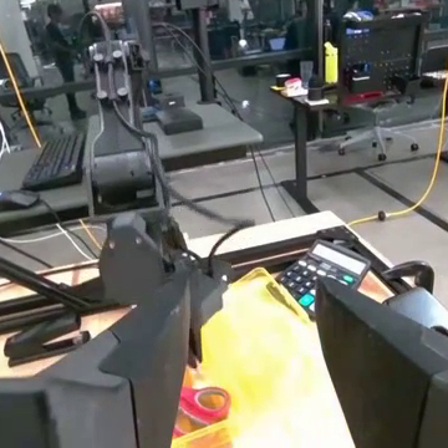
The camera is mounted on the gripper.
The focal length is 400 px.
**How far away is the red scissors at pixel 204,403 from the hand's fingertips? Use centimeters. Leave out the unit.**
43.7

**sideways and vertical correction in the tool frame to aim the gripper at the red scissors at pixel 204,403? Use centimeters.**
left 2.9, then down 32.6

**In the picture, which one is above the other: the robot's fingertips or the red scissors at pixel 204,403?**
the robot's fingertips

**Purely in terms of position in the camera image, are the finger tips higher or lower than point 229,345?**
higher

